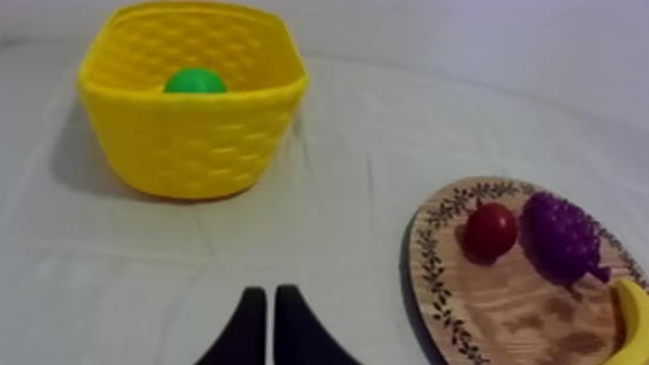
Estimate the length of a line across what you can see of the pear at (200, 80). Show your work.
Actual size ≈ 5.5 cm
Edge pixels: (168, 80), (222, 80)
Apparent size = 222 − 168 = 54 px
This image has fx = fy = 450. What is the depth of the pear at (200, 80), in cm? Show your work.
Distance = focal length × actual size ÷ apparent size = 450 × 5.5 ÷ 54 = 45.8 cm
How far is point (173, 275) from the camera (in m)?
0.359
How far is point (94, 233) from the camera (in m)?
0.375
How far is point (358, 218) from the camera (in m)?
0.431
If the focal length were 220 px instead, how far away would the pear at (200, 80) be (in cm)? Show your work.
Distance = focal length × actual size ÷ apparent size = 220 × 5.5 ÷ 54 = 22.4 cm
